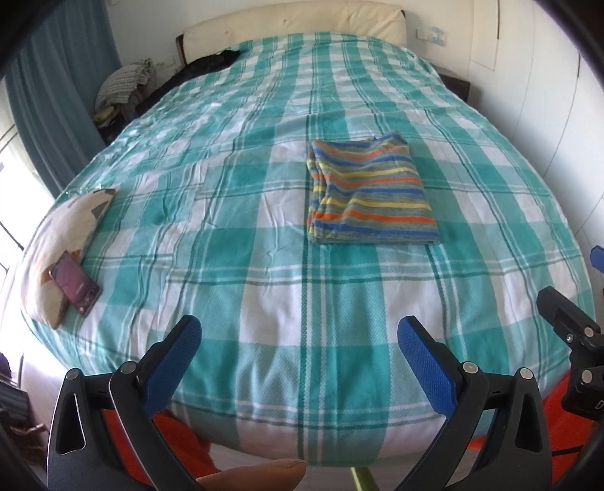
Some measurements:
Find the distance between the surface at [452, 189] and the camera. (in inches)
About 13.4 inches
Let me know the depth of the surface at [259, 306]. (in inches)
About 10.6 inches
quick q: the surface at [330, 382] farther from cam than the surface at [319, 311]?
No
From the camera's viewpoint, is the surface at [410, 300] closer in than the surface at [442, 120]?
Yes
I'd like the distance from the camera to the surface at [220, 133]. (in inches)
About 21.6 inches
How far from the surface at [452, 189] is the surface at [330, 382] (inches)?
About 14.5 inches
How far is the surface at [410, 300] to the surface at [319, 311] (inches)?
About 4.3 inches
